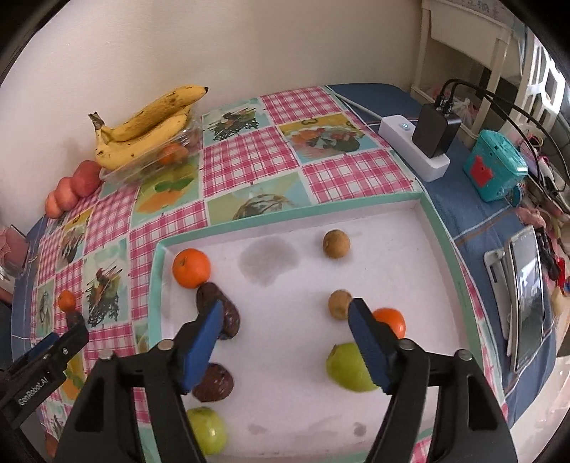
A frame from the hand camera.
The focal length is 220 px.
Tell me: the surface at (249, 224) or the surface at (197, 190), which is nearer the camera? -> The surface at (249, 224).
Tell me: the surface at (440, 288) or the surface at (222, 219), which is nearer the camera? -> The surface at (440, 288).
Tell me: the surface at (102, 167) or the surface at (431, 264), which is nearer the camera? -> The surface at (431, 264).
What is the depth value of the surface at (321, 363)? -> 166 mm.
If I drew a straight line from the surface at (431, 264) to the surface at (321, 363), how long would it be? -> 149 mm.
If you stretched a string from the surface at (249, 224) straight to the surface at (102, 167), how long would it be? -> 296 mm.
